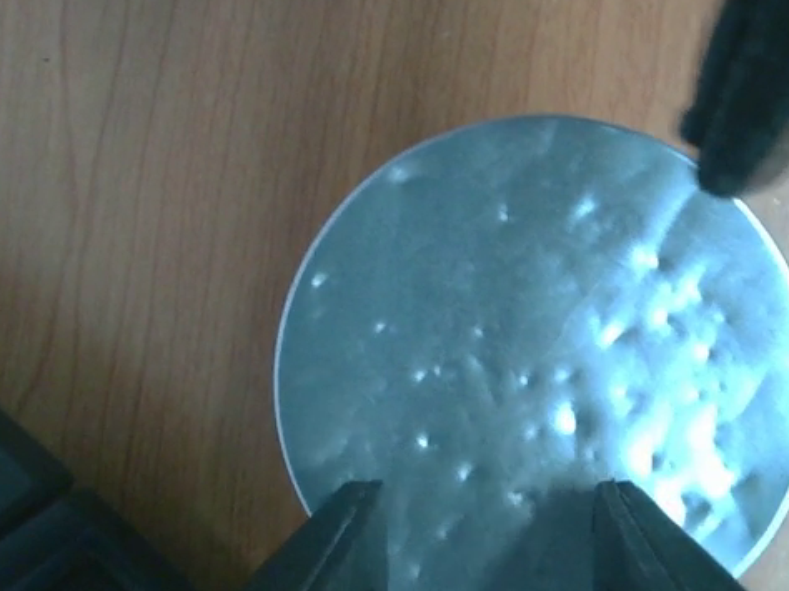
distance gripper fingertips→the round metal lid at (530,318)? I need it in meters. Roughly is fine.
approx. 0.03 m

